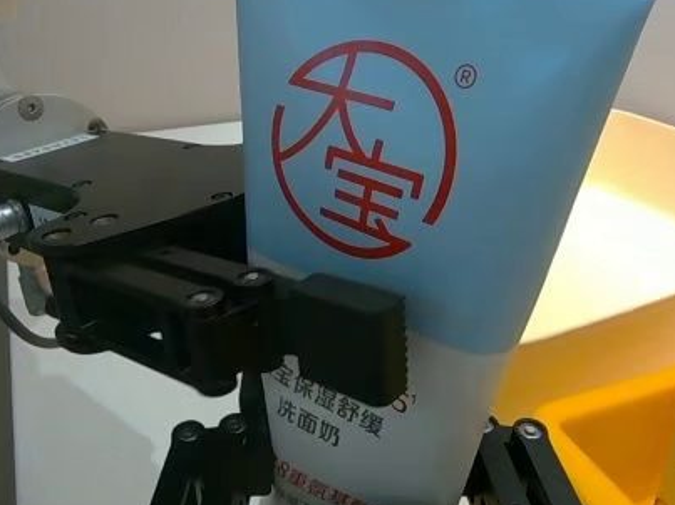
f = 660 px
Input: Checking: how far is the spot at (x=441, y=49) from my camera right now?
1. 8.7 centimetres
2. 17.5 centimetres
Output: 1. 8.7 centimetres
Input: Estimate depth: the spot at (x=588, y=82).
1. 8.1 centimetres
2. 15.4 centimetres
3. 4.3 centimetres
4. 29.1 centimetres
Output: 1. 8.1 centimetres
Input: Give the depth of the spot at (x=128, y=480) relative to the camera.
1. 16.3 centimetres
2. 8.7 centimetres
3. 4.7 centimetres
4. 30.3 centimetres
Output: 4. 30.3 centimetres
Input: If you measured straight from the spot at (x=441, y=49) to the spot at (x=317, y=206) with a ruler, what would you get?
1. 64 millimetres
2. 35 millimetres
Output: 2. 35 millimetres
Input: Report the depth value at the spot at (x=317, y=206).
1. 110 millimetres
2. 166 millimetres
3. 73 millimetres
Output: 1. 110 millimetres
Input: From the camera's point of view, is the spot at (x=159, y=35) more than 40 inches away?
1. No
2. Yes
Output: 1. No
